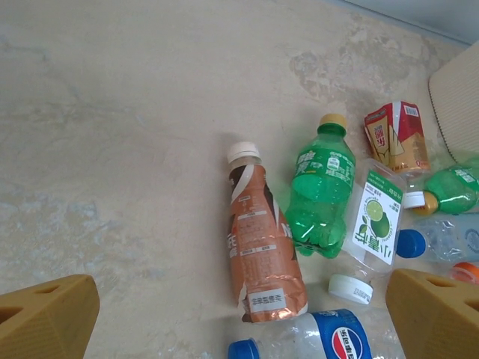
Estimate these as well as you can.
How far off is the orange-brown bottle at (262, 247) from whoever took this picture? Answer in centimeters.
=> Relative to the camera, the orange-brown bottle at (262, 247) sits at a depth of 23.7 cm.
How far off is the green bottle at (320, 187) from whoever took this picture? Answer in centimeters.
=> Relative to the camera, the green bottle at (320, 187) sits at a depth of 28.2 cm.
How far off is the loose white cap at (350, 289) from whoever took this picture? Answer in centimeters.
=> Relative to the camera, the loose white cap at (350, 289) sits at a depth of 27.6 cm.
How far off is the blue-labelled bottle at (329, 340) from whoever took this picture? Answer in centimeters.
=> Relative to the camera, the blue-labelled bottle at (329, 340) sits at a depth of 24.0 cm.
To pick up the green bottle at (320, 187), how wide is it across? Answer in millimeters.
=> In reality, the green bottle at (320, 187) is 60 mm wide.
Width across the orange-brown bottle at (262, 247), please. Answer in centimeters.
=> The width of the orange-brown bottle at (262, 247) is 5.4 cm.
